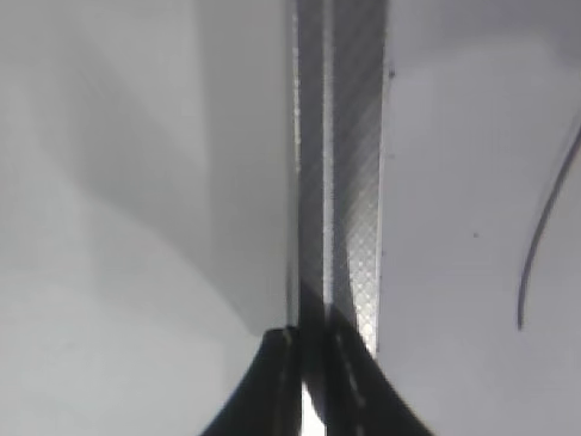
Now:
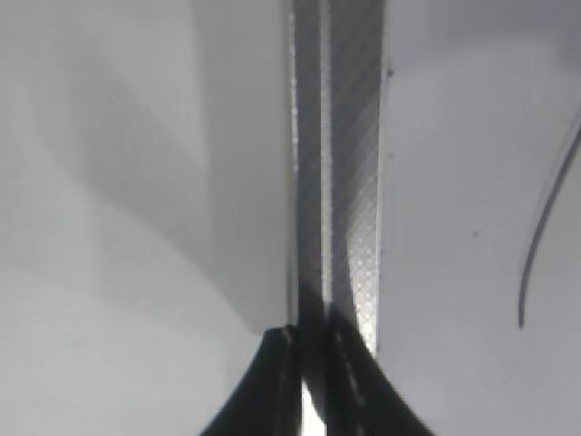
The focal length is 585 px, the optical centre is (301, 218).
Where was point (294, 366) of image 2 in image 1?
on the gripper
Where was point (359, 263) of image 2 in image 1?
[360, 264]
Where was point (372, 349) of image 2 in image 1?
[372, 350]
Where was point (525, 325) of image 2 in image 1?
[524, 327]
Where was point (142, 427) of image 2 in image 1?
[139, 429]
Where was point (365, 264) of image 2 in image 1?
[366, 265]
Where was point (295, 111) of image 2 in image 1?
[297, 112]
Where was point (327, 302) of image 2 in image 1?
[327, 303]
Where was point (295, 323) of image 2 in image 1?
[295, 324]
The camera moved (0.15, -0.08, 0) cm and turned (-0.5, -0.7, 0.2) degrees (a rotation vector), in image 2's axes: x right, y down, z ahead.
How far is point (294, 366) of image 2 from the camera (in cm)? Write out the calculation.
In image 1: it moves with the camera, so can't triangulate
Depth by eye ≈ 10.0 cm
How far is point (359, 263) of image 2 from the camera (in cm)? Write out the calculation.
In image 1: (360, 264)
Lens distortion: small
With the camera's turn undone = (360, 264) rotated by (0.5, 0.7, -0.2) degrees = (367, 259)
Disparity in x = 367 − 359 = 8 px, too small to triangulate
Depth by eye ≈ 11.3 cm
